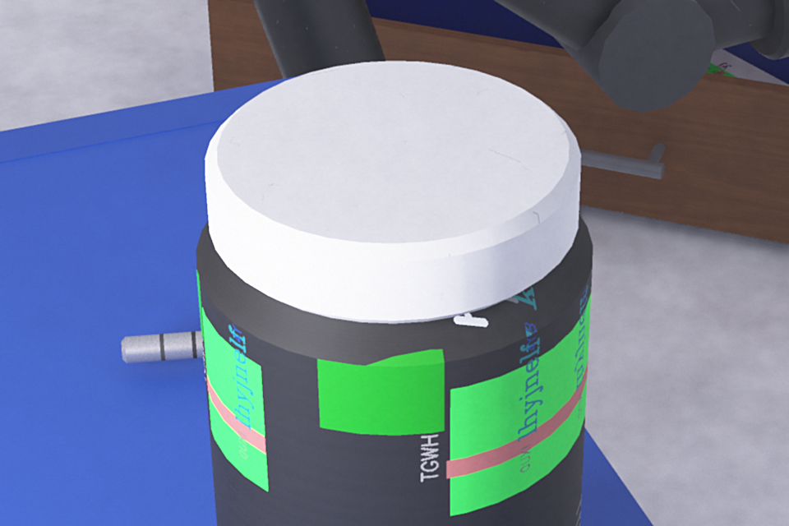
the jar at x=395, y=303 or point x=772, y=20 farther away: point x=772, y=20
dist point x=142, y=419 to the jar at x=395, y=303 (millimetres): 173
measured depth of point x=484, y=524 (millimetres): 353
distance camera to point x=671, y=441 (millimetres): 1316
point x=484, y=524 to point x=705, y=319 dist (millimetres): 1088
